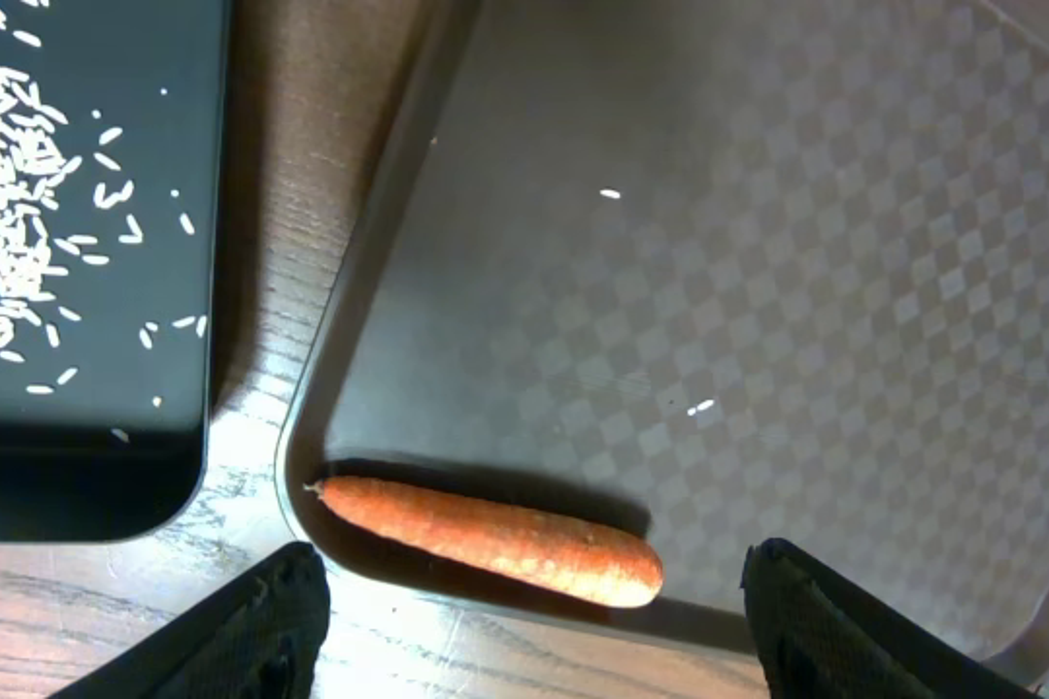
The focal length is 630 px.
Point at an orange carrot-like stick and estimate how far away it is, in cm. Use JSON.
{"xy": [568, 554], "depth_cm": 22.6}
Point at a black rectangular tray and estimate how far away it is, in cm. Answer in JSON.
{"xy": [735, 313], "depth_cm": 24.7}
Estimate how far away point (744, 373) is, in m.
0.254
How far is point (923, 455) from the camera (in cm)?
29.0
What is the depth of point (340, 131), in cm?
19.8
